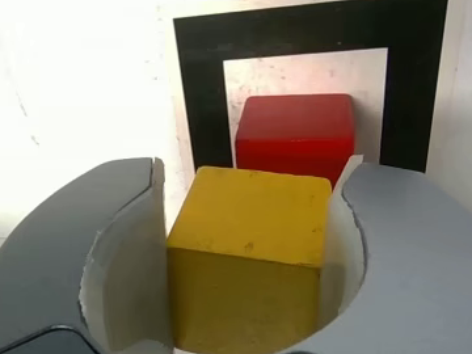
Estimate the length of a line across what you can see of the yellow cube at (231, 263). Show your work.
Physical size ≈ 3.4 cm
Endpoints: (169, 257), (318, 273)
Apparent size = √((318 − 169)² + (273 − 257)²) = 150 px
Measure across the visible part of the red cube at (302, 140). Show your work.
Physical size ≈ 3.9 cm
Endpoints: (236, 140), (353, 140)
Apparent size = 353 − 236 = 117 px
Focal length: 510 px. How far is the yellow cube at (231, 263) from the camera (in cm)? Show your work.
Distance from the camera = focal length × physical size / apparent size = 510 × 3.4 / 150 = 11.6 cm
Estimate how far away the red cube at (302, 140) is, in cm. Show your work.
Distance from the camera = focal length × physical size / apparent size = 510 × 3.9 / 117 = 17.0 cm
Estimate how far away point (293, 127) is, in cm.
18.3
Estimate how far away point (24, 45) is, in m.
0.222
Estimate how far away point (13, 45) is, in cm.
22.3
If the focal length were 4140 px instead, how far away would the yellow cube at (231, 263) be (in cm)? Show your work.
Distance from the camera = focal length × physical size / apparent size = 4140 × 3.4 / 150 = 93.8 cm
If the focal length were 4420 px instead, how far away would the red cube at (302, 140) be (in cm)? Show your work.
Distance from the camera = focal length × physical size / apparent size = 4420 × 3.9 / 117 = 147.3 cm
